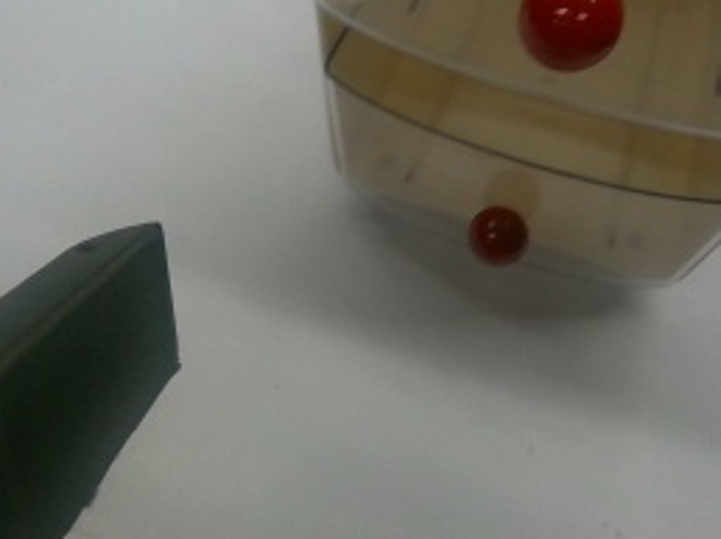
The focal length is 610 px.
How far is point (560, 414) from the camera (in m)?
0.20
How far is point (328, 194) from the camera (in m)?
0.24
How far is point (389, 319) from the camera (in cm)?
22.0
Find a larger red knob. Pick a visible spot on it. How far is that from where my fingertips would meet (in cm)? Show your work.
Where the fingertips would meet: at (463, 241), depth ≈ 11.2 cm
Larger red knob: at (571, 15), depth ≈ 9.9 cm
Ahead = object depth - fingertip depth = 9.9 - 11.2 = -1.3 cm
Right of the fingertips ≈ 1.7 cm
Down from the fingertips ≈ -3.8 cm
Total distance = √(ahead² + right² + down²) = √((-1.3)² + 1.7² + (-3.8)²) = 4.4 cm
